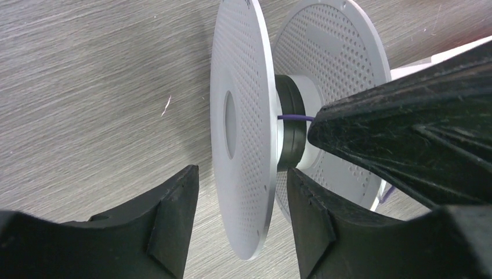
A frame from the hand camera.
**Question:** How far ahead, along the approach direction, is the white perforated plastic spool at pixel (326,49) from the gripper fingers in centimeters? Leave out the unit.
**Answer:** 7

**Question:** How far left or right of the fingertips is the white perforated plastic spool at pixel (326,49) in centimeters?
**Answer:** right by 6

